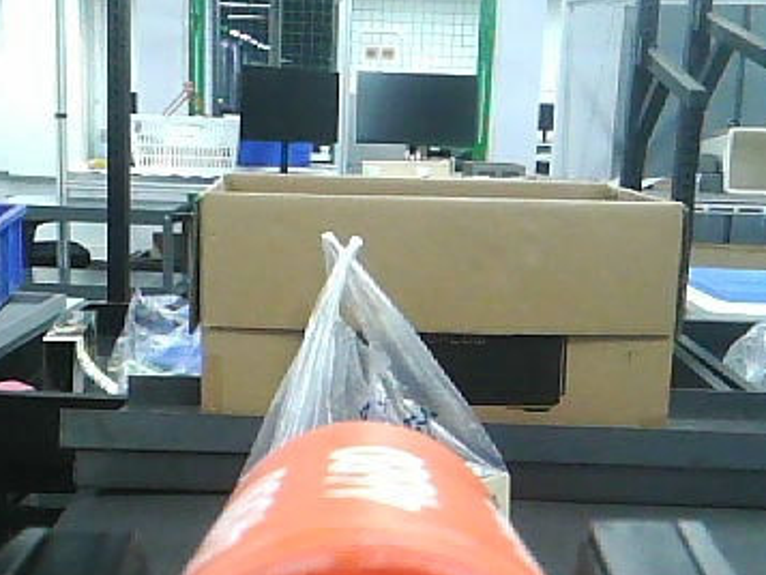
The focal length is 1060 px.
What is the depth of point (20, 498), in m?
1.371
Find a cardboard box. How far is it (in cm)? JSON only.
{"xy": [537, 286], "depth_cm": 97.3}
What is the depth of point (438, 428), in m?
0.798
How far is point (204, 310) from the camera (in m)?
0.961
